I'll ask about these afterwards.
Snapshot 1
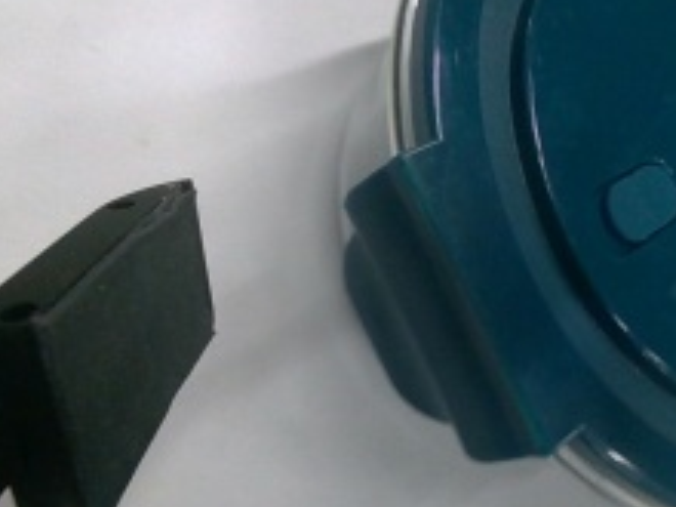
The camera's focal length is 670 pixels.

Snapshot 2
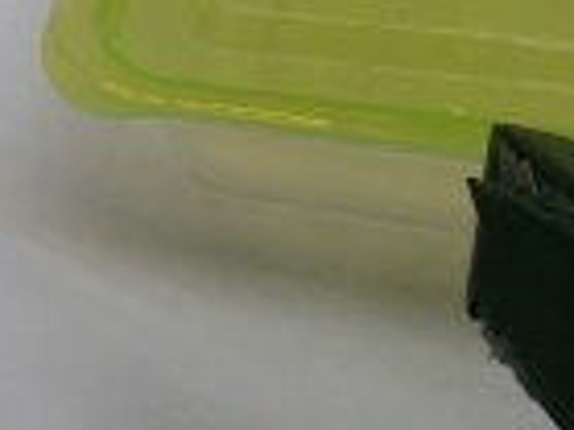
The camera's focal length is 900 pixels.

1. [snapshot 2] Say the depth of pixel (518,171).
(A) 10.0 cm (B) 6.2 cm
(A)
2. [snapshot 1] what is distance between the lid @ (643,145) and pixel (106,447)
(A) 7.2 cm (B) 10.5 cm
(B)
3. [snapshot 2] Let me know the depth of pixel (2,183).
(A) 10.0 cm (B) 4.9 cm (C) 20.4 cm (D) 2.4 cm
(C)
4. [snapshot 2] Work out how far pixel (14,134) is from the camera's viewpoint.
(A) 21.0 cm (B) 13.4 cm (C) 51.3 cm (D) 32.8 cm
(A)
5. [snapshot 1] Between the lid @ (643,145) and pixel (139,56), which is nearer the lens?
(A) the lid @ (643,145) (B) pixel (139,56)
(A)
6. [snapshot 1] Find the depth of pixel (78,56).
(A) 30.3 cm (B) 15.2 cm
(B)
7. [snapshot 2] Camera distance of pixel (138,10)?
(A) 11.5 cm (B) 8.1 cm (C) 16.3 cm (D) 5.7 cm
(C)
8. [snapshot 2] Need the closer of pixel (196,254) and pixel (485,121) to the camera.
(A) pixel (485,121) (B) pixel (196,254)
(A)
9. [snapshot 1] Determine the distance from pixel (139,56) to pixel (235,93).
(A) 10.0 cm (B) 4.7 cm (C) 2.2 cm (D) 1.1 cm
(C)
